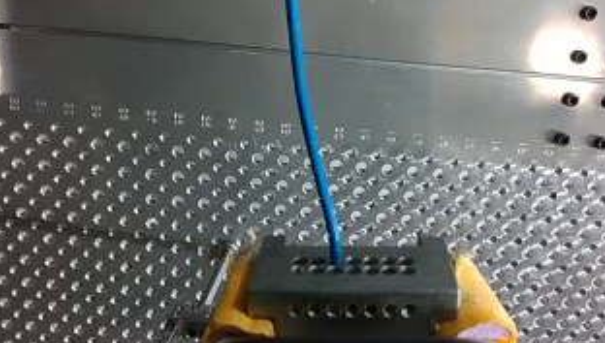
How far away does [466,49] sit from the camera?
418 millimetres

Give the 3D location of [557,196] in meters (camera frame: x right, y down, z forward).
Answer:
(0.198, 0.019, 0.443)

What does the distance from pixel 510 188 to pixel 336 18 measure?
18.5 cm

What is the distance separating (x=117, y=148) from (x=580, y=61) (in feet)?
1.136

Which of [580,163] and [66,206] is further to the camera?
[66,206]

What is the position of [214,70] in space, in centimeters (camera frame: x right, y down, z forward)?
(-6.4, -7.3, 43.4)

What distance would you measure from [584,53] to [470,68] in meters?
0.080

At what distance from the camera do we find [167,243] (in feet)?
1.549

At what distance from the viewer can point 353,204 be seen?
1.491 feet

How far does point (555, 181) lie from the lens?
439 millimetres

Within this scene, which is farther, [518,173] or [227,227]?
[227,227]

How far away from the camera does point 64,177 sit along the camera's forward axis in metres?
0.462

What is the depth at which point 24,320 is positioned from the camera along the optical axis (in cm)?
49.9

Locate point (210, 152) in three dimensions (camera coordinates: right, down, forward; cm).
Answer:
(-7.0, -1.5, 45.0)

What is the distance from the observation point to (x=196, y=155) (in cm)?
45.2

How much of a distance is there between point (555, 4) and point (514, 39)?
0.116 ft

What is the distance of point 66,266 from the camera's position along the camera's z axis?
483 mm

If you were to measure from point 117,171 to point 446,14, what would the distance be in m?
0.271

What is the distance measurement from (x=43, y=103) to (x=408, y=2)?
275 mm

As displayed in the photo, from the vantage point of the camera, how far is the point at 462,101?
428 mm

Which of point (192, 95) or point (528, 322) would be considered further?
point (528, 322)
